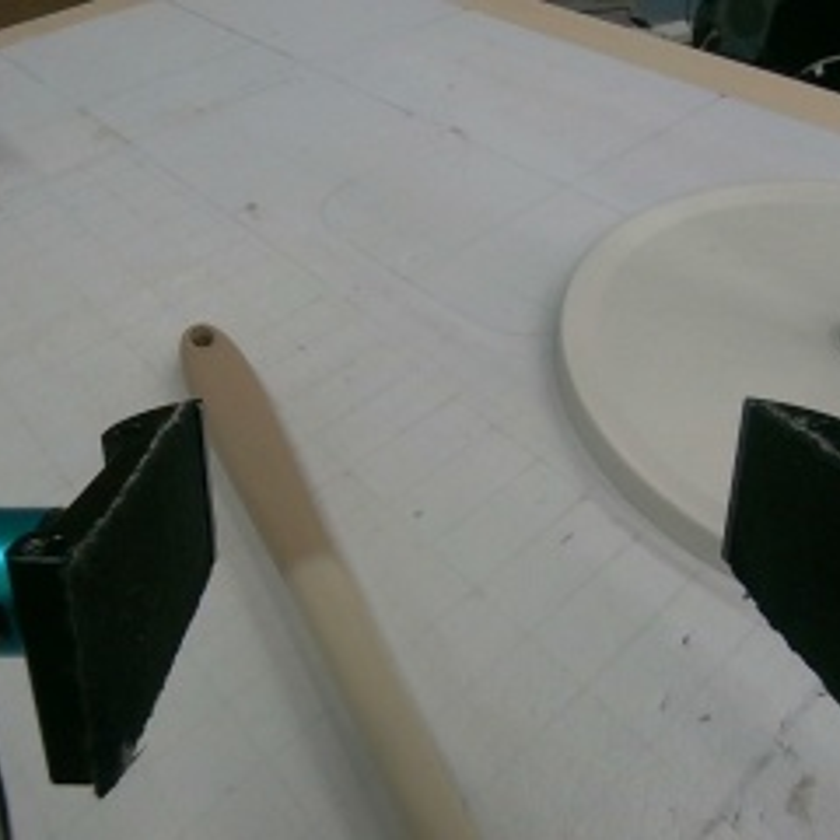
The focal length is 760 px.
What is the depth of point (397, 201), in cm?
34.7
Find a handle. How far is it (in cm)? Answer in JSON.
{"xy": [299, 526], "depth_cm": 22.1}
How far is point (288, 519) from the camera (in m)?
0.22
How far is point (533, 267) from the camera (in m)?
0.31
